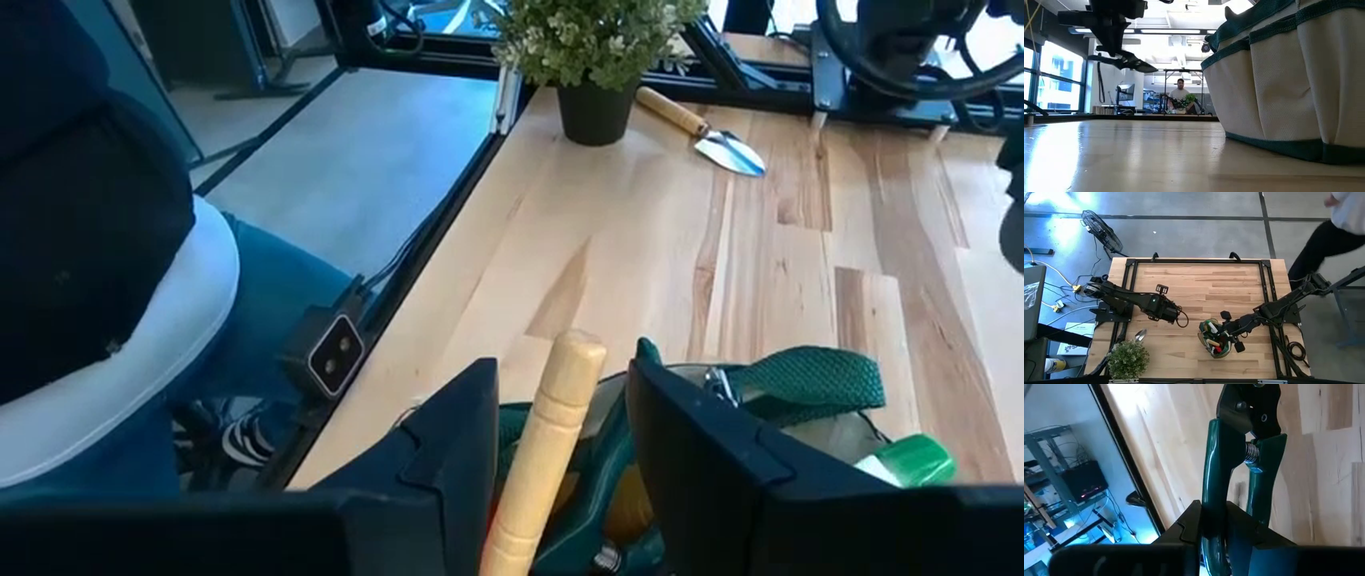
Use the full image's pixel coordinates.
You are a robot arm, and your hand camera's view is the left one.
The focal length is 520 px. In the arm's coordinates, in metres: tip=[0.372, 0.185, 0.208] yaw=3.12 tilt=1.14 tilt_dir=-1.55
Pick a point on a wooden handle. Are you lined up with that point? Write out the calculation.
Wooden handle: pixel (544, 417)
Spot straight below the gripper: (583, 539)
Gap right in the picture ≈ -0.008 m
Gap up in the picture ≈ 0.017 m
Picture right, in the arm's axes = (cos(yaw), sin(yaw)) = (cos(3.12), sin(3.12)) = (-1.000, 0.022)
Picture up, in the arm's axes = (-sin(yaw), cos(yaw)) = (-0.022, -1.000)
Move = gap right × picture right + gap up × picture up = -0.008 × (-1.000, 0.022) + 0.017 × (-0.022, -1.000) = (0.008, -0.017) m
Target = tip + move = (0.372, 0.185) + (0.008, -0.017) = (0.380, 0.168) m
Distance to move = √(0.008² + (-0.017)²) = 0.019 m
Lined up (within 0.02 m)? 0.019 < 0.02, so yes
